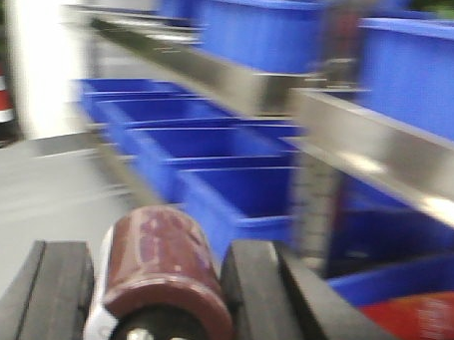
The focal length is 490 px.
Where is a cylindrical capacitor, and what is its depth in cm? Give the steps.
Location: (158, 332)
Endpoints: (92, 301), (223, 301)
Size in pixels = 223 - 92 = 131 px
Real size ≈ 2.3 cm
Distance from the camera = focal length · real size / size in pixels = 490 · 2.3 / 131 = 8.6 cm
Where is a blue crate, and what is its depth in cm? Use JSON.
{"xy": [241, 202], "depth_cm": 167.8}
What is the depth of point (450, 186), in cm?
67.3
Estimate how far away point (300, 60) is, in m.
1.107
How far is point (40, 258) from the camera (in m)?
0.100
